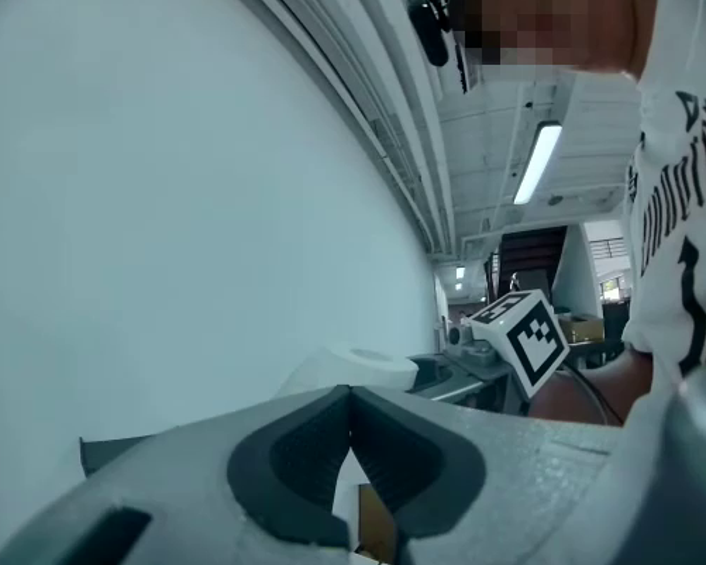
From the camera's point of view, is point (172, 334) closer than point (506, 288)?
Yes

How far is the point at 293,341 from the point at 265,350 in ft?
0.347

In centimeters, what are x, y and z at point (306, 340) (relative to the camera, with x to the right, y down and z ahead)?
(-14.4, 18.0, 63.8)

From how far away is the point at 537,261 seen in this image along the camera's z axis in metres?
3.192

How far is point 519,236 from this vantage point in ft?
10.692

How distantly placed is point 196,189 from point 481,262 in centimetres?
520.9

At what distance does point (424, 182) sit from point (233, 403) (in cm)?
203.4

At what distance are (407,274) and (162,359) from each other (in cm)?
205.4

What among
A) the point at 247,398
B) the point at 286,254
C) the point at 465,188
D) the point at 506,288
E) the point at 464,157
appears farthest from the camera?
the point at 506,288

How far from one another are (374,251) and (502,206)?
8.601ft

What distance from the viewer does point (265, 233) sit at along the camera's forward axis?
21.25 inches

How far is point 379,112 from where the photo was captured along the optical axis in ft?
3.815

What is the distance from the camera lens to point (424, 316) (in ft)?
8.978

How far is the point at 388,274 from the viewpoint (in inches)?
59.14

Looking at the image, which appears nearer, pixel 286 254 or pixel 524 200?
pixel 286 254

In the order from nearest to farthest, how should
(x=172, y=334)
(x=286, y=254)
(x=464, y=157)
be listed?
(x=172, y=334) → (x=286, y=254) → (x=464, y=157)

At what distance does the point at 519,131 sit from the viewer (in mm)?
1434

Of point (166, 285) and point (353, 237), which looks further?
point (353, 237)

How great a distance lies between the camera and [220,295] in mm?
405

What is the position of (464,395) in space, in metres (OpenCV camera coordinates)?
(0.090, 0.090, 0.148)

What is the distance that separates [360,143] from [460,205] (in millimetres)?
2056

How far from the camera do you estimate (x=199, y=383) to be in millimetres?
330

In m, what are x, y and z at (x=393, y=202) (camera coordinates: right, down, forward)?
(0.390, -0.766, 1.938)
